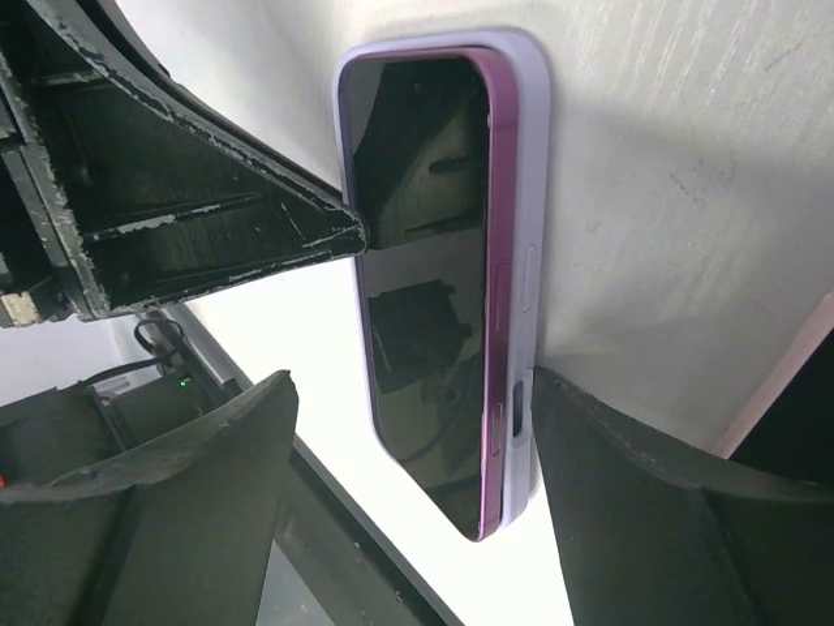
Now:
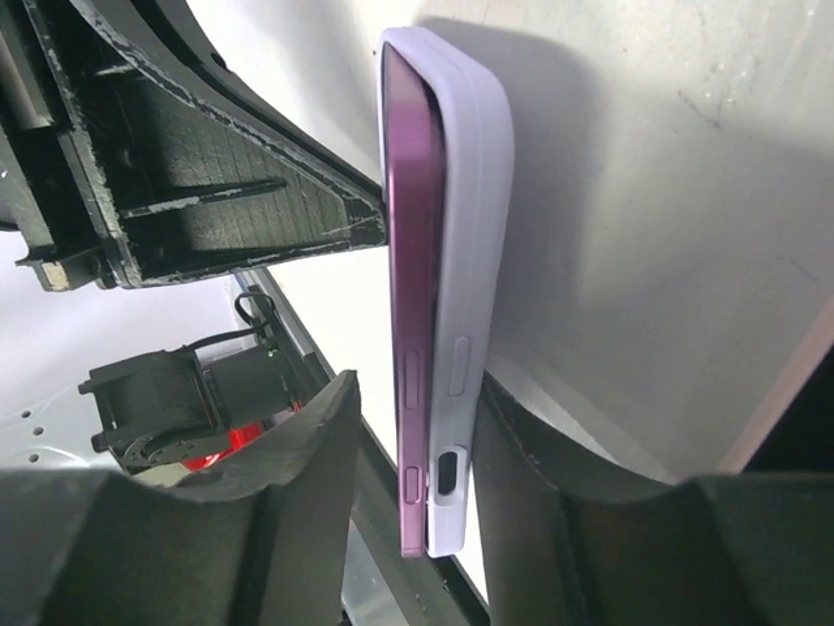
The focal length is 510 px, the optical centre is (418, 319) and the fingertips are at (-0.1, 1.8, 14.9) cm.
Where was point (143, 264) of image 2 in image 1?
[110, 291]
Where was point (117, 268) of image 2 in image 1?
[78, 298]
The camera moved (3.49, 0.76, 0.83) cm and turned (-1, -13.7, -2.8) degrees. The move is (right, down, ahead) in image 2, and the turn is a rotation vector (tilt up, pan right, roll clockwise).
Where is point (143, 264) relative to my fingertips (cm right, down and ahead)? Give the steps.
Same point in image 1: (110, 291)
Lens distortion: small
With the camera's turn undone = (110, 291) rotated by (1, 13.7, 2.8) degrees = (259, 275)
Shift in x = 259 - 143 = 116 px
Pixels from centre = 259 - 418 = -159 px
Depth = (focal length * move right - pixels from centre * move ahead) / shift = (510 * 3.49 - (-159) * 0.83) / 116 = (1779.9 - (-131.97)) / 116 = 1911.87 / 116 = 16.5 cm
Right of the camera = (x - centre x) * depth / focal length = (143 - 418) * 16.5 / 510 = -8.9 cm
Down from the camera = (y - centre y) * depth / focal length = (264 - 319) * 16.5 / 510 = -1.8 cm
Offset = (right, down, depth) - fingertips = (-8.9, -1.8, 16.5) - (-0.1, 1.8, 14.9) = (-8.8, -3.6, 1.6) cm
If I closed now, would that point be between the fingertips? no
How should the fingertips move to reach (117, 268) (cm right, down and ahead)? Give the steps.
Same point in image 1: (78, 298)
Lens distortion: small
With the camera's turn undone = (78, 298) rotated by (1, 13.7, 2.8) degrees = (234, 280)
Shift in x = 234 - 117 = 117 px
Pixels from centre = 234 - 418 = -184 px
Depth = (focal length * move right - pixels from centre * move ahead) / shift = (510 * 3.49 - (-184) * 0.83) / 117 = (1779.9 - (-152.72)) / 117 = 1932.62 / 117 = 16.5 cm
Right of the camera = (x - centre x) * depth / focal length = (117 - 418) * 16.5 / 510 = -9.7 cm
Down from the camera = (y - centre y) * depth / focal length = (268 - 319) * 16.5 / 510 = -1.6 cm
Offset = (right, down, depth) - fingertips = (-9.7, -1.6, 16.5) - (-0.1, 1.8, 14.9) = (-9.6, -3.4, 1.6) cm
If I closed now, would that point be between the fingertips? no
